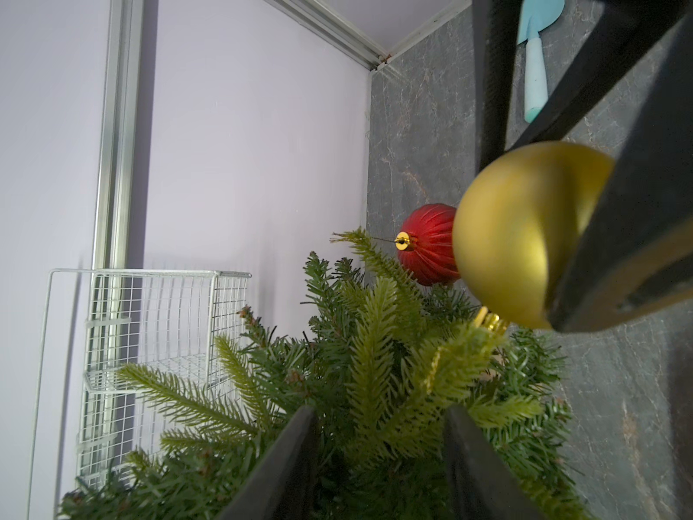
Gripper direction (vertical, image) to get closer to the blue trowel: up.
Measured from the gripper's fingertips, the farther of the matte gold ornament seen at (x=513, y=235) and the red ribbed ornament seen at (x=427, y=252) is the red ribbed ornament.
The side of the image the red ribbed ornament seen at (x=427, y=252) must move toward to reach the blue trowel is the right.
